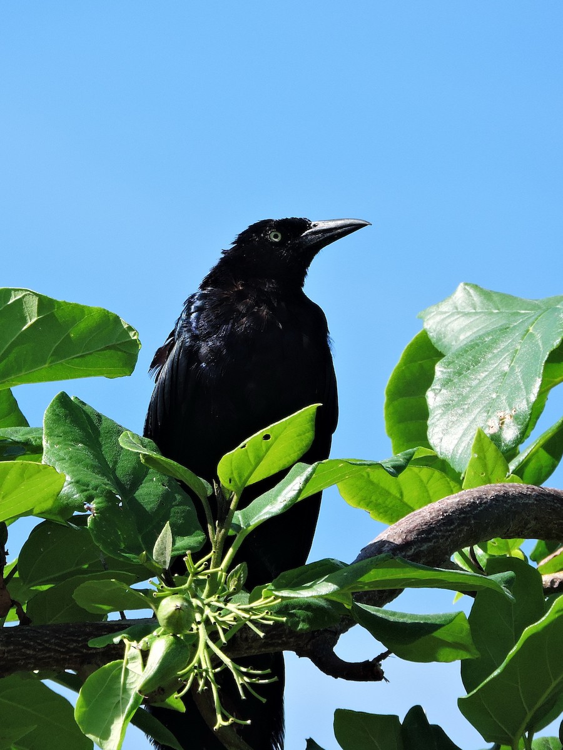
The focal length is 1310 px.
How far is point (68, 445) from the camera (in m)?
0.647
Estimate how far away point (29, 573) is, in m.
0.723
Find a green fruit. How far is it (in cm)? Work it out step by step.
Location: (164, 664)
Edges: (145, 694), (179, 637)
Span in pixels = sqrt((179 - 145)**2 + (694 - 637)**2) = 66 px
Physical span ~ 2.9 cm
Depth = focal length * physical span / span in pixels = 1310 * 2.9 / 66 = 57.6 cm
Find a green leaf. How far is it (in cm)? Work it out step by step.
Location: (375, 579)
Edges: (253, 595), (510, 577)
Span in pixels = sqrt((510 - 253)**2 + (595 - 577)**2) = 258 px
Physical span ~ 11.8 cm
Depth = focal length * physical span / span in pixels = 1310 * 11.8 / 258 = 59.9 cm
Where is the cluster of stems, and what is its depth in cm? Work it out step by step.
Location: (218, 616)
Edges: (216, 488), (223, 724)
Span in pixels = sqrt((223 - 216)**2 + (724 - 488)**2) = 236 px
Physical span ~ 10.7 cm
Depth = focal length * physical span / span in pixels = 1310 * 10.7 / 236 = 59.4 cm
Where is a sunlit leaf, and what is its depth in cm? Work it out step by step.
Location: (115, 484)
Edges: (45, 411), (181, 554)
Span in pixels = sqrt((181 - 45)**2 + (554 - 411)**2) = 197 px
Physical span ~ 9.8 cm
Depth = focal length * physical span / span in pixels = 1310 * 9.8 / 197 = 65.2 cm
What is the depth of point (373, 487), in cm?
82.7
